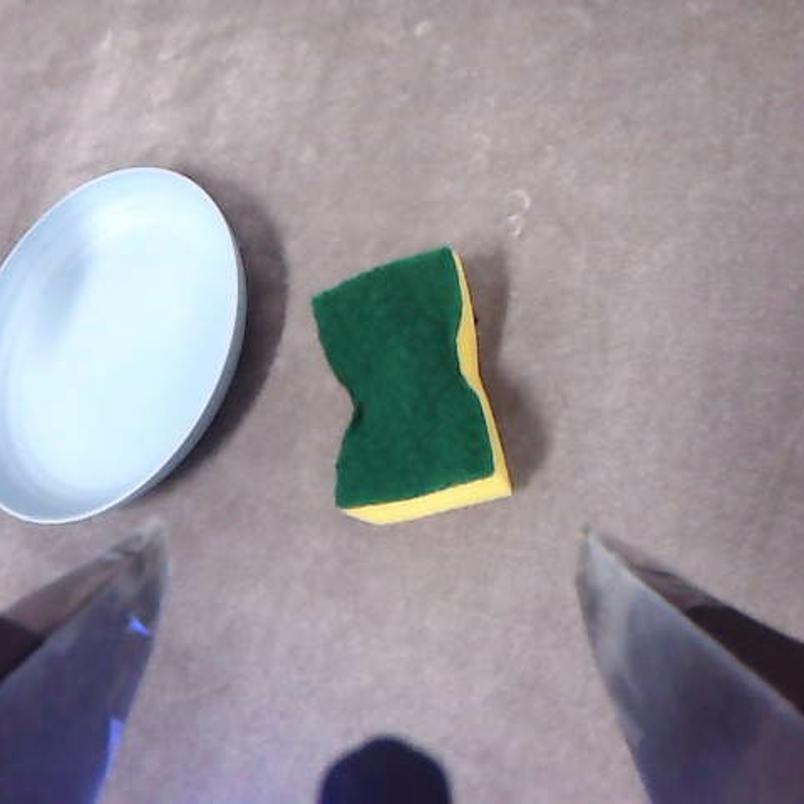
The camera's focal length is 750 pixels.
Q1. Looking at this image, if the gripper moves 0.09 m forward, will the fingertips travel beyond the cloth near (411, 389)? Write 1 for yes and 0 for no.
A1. 0

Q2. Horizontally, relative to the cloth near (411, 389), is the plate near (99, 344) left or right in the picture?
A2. left

